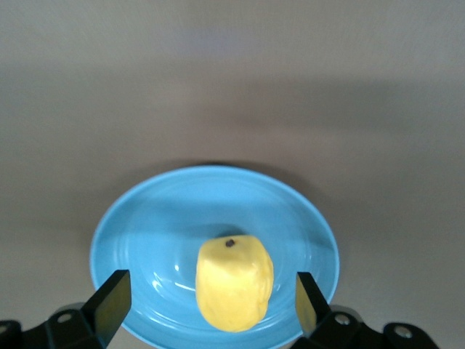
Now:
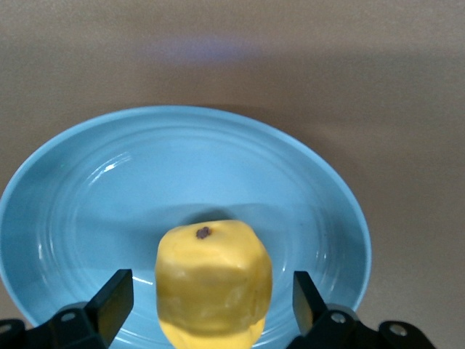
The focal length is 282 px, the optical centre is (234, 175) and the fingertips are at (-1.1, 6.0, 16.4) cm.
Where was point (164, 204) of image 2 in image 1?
[201, 223]
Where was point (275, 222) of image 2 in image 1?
[274, 235]
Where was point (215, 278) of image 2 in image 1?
[238, 273]
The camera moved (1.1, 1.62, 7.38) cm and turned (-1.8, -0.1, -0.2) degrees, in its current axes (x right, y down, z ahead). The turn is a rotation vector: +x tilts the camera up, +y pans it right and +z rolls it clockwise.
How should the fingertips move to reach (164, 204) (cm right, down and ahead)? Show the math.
Same point in image 1: (201, 223)
Lens distortion: small
With the camera's turn undone = (201, 223) rotated by (1.8, 0.1, 0.2) degrees = (202, 214)
Parallax in x = 202 - 164 = 38 px
Pixels from centre = 202 - 234 = -32 px
Depth = (focal length × move right - pixels from centre × move ahead) / parallax = (282 × 1.1 - (-32) × 7.38) / 38 = (310.2 - (-236.16)) / 38 = 546.36 / 38 = 14.4 cm
Right of the camera = (x - centre x) × depth / focal length = (164 - 234) × 14.4 / 282 = -3.6 cm
Down from the camera = (y - centre y) × depth / focal length = (204 - 175) × 14.4 / 282 = 1.5 cm
From the fingertips = (right, down, depth) - fingertips = (-3.6, 1.5, 14.4) - (-1.1, 6.0, 16.4) = (-2.5, -4.5, -2.0) cm
Would the fingertips close on that exact spot? no
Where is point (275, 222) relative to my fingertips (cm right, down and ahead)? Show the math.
Same point in image 1: (274, 235)
Lens distortion: small
With the camera's turn undone = (274, 235) rotated by (1.8, 0.1, 0.2) degrees = (274, 226)
Parallax in y = 226 - 222 = 4 px, too small to triangulate
Estimated depth ≈ 15.5 cm
Right of the camera = (x - centre x) × depth / focal length = (275 - 234) × 15.5 / 282 = 2.3 cm
Down from the camera = (y - centre y) × depth / focal length = (222 - 175) × 15.5 / 282 = 2.6 cm
From the fingertips = (right, down, depth) - fingertips = (2.3, 2.6, 15.5) - (-1.1, 6.0, 16.4) = (3.4, -3.4, -0.9) cm
Would the fingertips close on that exact spot? no
